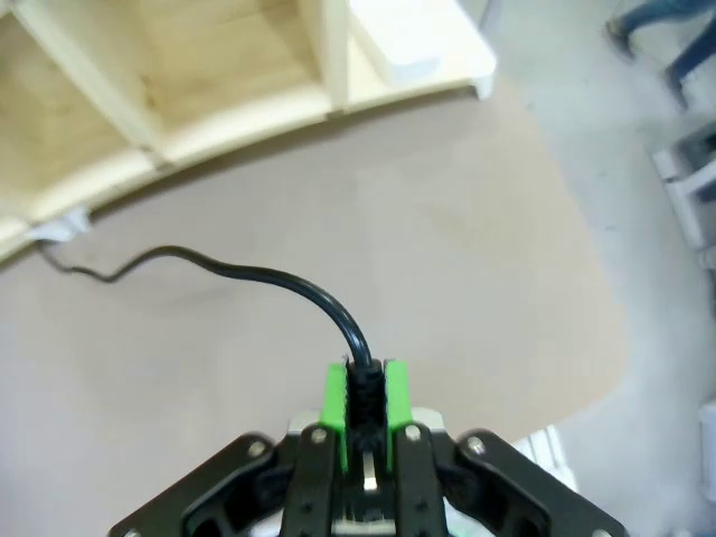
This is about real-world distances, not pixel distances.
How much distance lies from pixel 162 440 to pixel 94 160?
0.33m

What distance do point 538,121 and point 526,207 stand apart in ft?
4.30

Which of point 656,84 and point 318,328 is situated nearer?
point 318,328

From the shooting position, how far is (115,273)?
1.393 feet

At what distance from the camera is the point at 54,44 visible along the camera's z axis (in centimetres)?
18.7

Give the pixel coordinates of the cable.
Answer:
(241, 270)

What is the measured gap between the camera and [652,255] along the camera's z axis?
1365mm

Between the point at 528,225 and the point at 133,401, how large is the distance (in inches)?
19.57

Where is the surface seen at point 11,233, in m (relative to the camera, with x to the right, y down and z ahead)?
(-0.426, -0.055, 0.363)

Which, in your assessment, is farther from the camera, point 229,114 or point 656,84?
point 656,84

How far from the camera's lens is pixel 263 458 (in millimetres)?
98

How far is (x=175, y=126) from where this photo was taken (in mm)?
390

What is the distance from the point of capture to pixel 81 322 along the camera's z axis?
41.2 cm

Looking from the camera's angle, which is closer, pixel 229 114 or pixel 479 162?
pixel 229 114

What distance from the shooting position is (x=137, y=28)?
0.34 meters

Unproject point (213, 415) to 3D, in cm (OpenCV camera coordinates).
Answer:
(-15.4, 14.6, 39.5)

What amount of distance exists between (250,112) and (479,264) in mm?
297

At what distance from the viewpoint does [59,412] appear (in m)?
0.39
